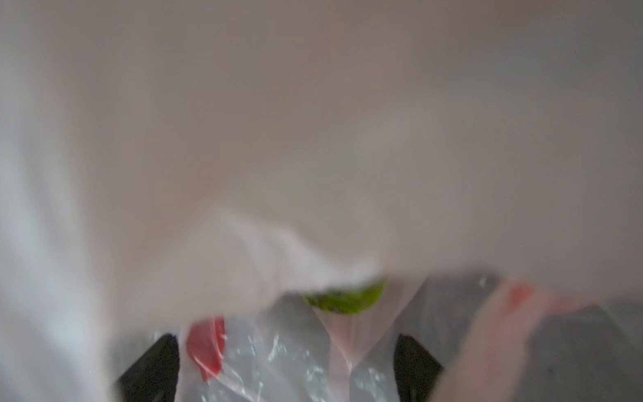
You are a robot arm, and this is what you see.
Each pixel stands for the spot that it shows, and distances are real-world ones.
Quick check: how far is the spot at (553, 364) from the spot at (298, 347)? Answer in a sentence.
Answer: A string stretched from the spot at (553, 364) to the spot at (298, 347) would measure 3.9 inches.
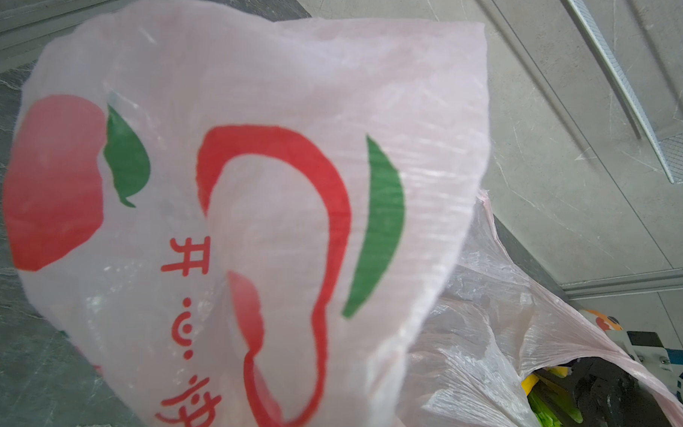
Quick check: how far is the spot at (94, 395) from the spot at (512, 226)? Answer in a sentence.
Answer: A string stretched from the spot at (94, 395) to the spot at (512, 226) would measure 33.4 inches.
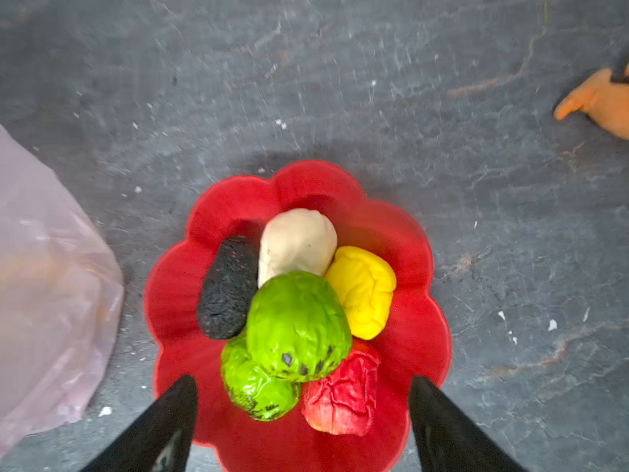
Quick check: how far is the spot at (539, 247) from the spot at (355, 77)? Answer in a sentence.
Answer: A string stretched from the spot at (539, 247) to the spot at (355, 77) would measure 9.9 inches.
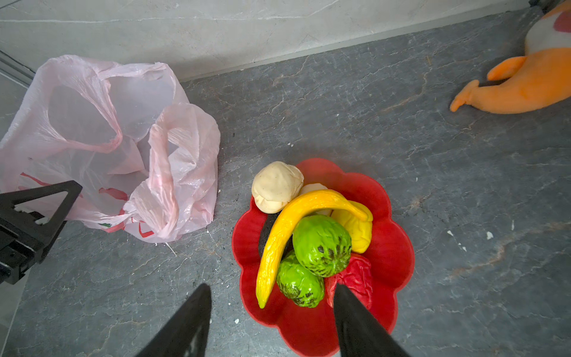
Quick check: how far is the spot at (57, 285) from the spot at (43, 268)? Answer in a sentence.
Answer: A string stretched from the spot at (57, 285) to the spot at (43, 268) would measure 2.7 inches.
